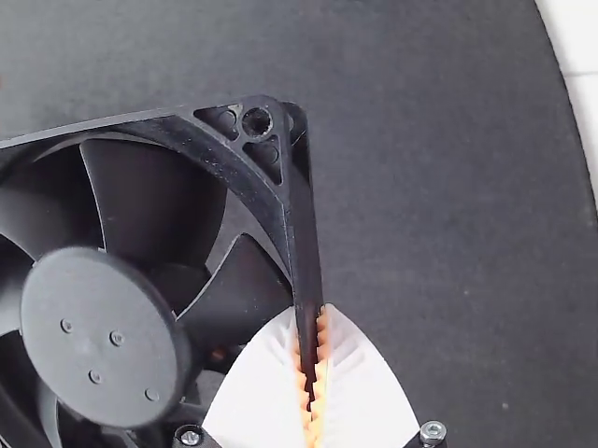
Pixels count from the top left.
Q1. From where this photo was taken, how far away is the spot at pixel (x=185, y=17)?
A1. 14.8 inches

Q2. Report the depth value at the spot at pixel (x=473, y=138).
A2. 12.1 inches

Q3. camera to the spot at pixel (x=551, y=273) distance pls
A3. 11.3 inches

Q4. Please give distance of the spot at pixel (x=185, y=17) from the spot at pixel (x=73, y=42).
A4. 5.3 inches

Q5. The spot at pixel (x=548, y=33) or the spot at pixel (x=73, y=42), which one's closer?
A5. the spot at pixel (x=548, y=33)

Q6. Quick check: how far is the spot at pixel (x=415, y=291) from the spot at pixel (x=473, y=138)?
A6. 4.1 inches

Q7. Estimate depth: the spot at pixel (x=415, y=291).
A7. 12.4 inches

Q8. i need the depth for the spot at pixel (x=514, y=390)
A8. 11.4 inches

